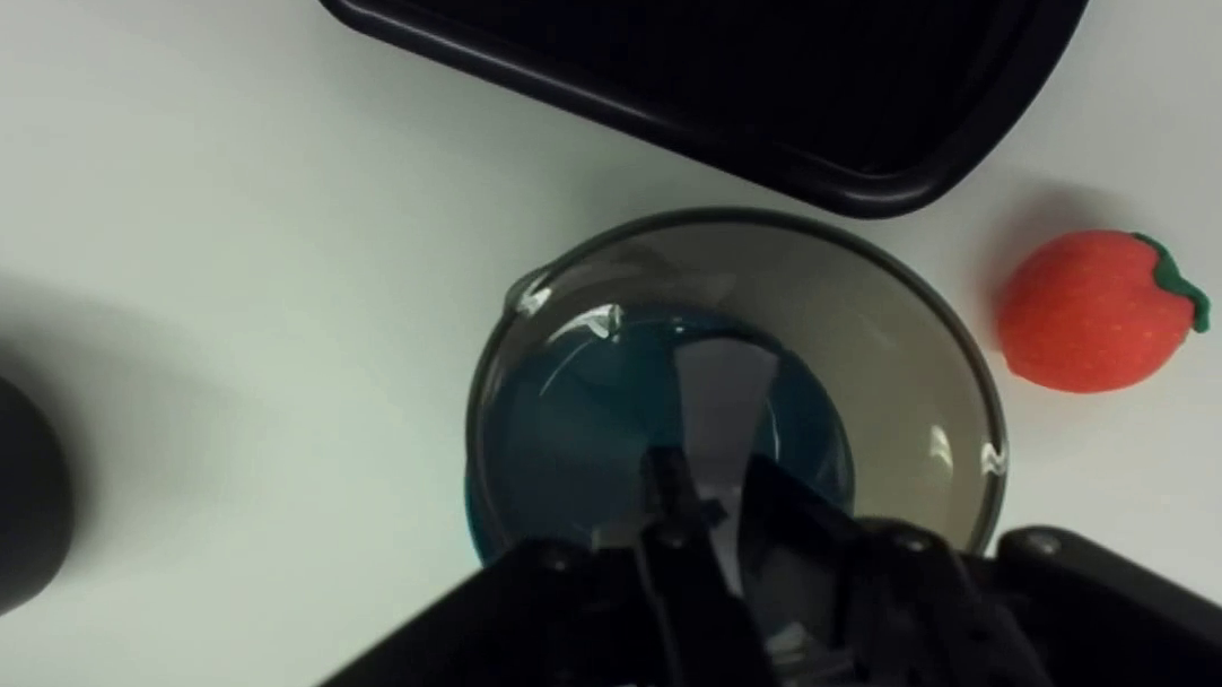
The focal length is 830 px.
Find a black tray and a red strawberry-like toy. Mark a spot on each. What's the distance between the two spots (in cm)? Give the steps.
Black tray: pixel (613, 109), depth ≈ 27.4 cm
Red strawberry-like toy: pixel (1093, 311), depth ≈ 25.6 cm
Gap across the image ≈ 16.3 cm
Depth gap = 27.4 − 25.6 = 1.8 cm
Distance = √(gap across the image² + depth gap²) = √(16.3² + 1.8²) = 16.4 cm
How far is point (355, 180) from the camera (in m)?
0.316
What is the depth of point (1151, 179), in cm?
28.4
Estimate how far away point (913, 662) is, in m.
0.095
